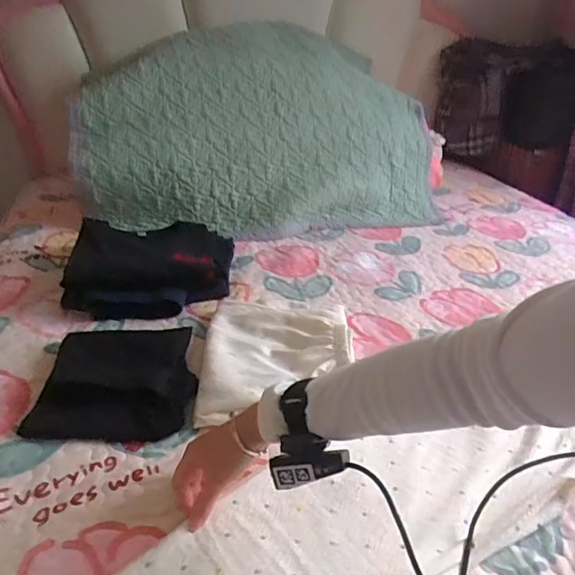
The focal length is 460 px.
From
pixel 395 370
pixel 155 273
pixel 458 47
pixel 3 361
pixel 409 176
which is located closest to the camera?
pixel 395 370

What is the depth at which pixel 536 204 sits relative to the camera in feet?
4.439

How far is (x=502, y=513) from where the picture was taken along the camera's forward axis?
1.621 ft

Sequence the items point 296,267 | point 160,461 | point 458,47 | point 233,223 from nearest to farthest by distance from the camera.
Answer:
1. point 160,461
2. point 296,267
3. point 233,223
4. point 458,47

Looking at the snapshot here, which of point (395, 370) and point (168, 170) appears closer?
point (395, 370)

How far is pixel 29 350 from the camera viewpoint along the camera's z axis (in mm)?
712

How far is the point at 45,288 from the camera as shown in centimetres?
85.6

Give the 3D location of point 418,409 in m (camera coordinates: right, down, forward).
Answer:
(0.107, 0.099, 0.378)

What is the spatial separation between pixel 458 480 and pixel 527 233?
0.836 m

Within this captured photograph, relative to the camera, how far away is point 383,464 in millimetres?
541

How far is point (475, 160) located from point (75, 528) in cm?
166.3

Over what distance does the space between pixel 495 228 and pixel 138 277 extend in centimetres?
89.3

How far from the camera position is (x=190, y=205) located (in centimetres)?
105.8

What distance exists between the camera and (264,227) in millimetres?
1059

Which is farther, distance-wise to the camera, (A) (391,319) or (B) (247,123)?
(B) (247,123)

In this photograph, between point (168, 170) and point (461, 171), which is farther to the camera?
point (461, 171)

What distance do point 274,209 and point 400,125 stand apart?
1.367 feet

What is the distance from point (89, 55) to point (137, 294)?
0.902 m

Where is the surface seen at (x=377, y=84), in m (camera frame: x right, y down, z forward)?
(0.226, -0.512, 1.170)

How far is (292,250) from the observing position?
1039 millimetres

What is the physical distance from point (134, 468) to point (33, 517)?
0.106m

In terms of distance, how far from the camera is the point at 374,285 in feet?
2.991

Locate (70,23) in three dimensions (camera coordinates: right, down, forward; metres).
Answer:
(-0.591, -0.721, 1.265)
